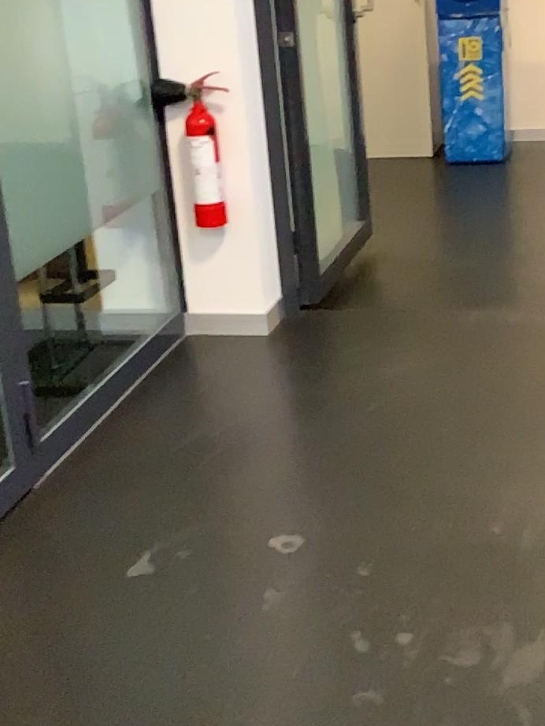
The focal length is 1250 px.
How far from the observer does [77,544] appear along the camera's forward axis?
3.14 m

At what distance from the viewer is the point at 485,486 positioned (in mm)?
3192

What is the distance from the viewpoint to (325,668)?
2541 millimetres

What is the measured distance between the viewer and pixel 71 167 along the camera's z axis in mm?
4401

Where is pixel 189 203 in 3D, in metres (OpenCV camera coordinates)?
(-0.29, -0.56, 4.36)

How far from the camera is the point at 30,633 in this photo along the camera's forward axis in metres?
2.78

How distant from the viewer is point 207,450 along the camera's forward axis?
11.8 ft

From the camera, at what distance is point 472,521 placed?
9.94ft

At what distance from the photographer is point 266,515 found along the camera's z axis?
3182 mm

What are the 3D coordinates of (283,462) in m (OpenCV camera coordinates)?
(0.03, 0.27, 3.46)

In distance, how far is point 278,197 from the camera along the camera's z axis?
4410mm

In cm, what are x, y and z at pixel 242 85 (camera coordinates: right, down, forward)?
(-10, -93, 416)
